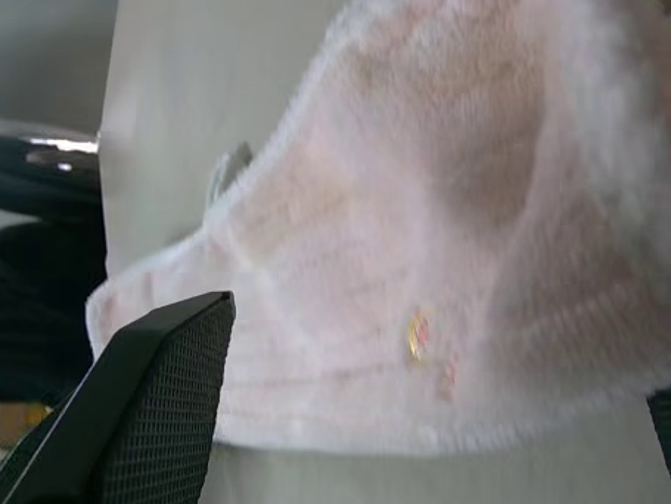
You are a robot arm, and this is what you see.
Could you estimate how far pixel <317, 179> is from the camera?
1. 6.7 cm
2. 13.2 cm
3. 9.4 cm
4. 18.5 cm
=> 2. 13.2 cm
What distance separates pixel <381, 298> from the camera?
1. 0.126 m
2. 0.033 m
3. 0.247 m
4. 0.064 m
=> 1. 0.126 m
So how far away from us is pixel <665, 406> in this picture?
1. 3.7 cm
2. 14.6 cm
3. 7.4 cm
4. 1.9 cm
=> 3. 7.4 cm
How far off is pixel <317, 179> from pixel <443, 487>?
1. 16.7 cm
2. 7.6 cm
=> 2. 7.6 cm
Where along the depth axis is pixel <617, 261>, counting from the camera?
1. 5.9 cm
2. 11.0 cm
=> 1. 5.9 cm
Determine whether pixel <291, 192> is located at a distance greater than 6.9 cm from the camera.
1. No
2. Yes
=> 2. Yes
